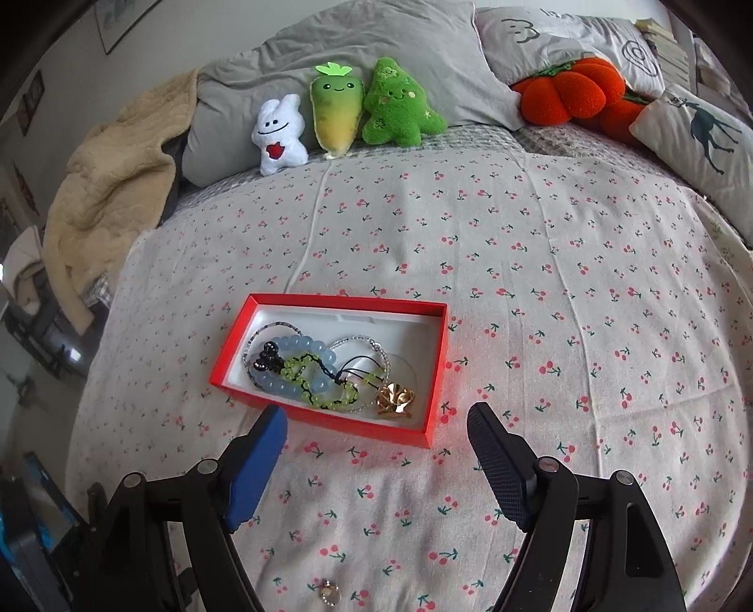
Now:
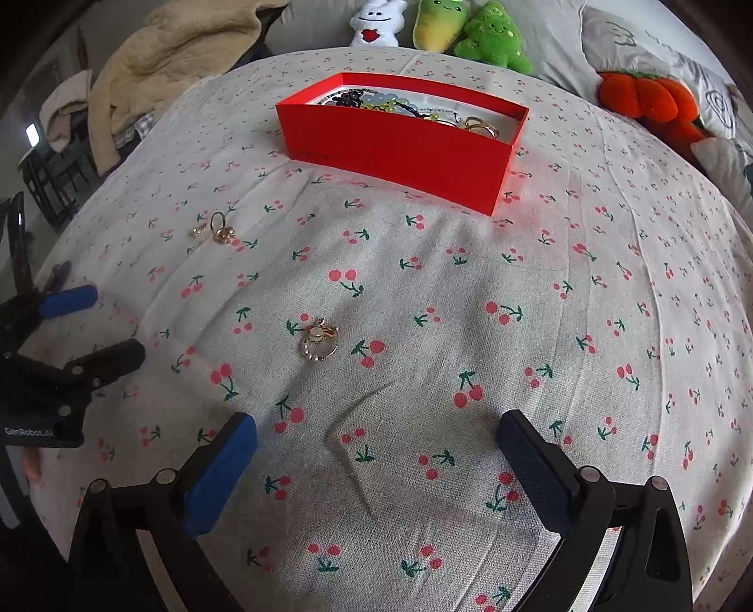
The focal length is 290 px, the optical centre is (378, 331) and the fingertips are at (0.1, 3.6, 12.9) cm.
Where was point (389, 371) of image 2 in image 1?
[374, 606]
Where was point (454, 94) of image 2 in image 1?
[366, 304]
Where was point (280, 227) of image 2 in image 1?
[270, 503]
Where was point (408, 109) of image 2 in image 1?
[325, 371]
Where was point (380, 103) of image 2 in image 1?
[297, 356]
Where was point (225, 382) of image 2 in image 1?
out of view
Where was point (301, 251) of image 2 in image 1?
[295, 532]
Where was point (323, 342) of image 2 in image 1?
[332, 593]
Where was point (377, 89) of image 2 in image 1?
[291, 315]
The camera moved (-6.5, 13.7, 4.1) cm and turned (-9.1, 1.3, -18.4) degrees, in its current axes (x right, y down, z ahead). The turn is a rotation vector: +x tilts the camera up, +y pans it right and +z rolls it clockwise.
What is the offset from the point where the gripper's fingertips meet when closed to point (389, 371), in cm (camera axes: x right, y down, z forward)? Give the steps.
Same point in image 1: (374, 606)
Lens distortion: too large to triangulate
Depth by eye ≈ 11.7 cm
Right of the camera = (x − centre x) × depth ÷ focal length = (389 − 378) × 11.7 ÷ 290 = 0.4 cm
Down from the camera = (y − centre y) × depth ÷ focal length = (371 − 331) × 11.7 ÷ 290 = 1.6 cm
From the fingertips = (right, down, depth) − fingertips = (0.4, 1.6, 11.7) − (0.1, 3.6, 12.9) = (0.3, -2.0, -1.2) cm
Between the fingers? no
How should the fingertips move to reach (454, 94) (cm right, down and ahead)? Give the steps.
Same point in image 1: (366, 304)
Lens distortion: too large to triangulate
Depth by eye ≈ 17.2 cm
Right of the camera ≈ 6.2 cm
Down from the camera ≈ -19.3 cm
From the fingertips = (right, down, depth) − fingertips = (6.2, -19.3, 17.2) − (0.1, 3.6, 12.9) = (6.1, -22.9, 4.3) cm
Between the fingers? no
